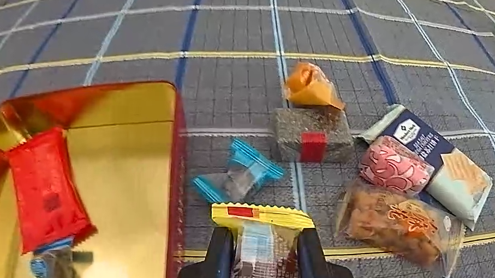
If you're looking at the blue candy at (239, 173) in the image and want to look at the pink packet at (394, 167) next, which way do you shift your gaze, left or right?
Right.
If you covered the half of the photo that doesn't show the blue-and-white cracker pack at (449, 173), which half would stay visible, left or right?
Right.
Which side edge of the image does the blue candy at (239, 173) fail to be nearer to than the red packet at (48, 192), right or left?
Left.
If the pink packet at (394, 167) drifted to the left in the image and the orange packet at (310, 85) didn't move, would the two get closer horizontally?
Yes.
Sweeping a vertical line from the image's left edge toward its right, would it reach the orange packet at (310, 85) before the blue-and-white cracker pack at (449, 173)?
Yes.
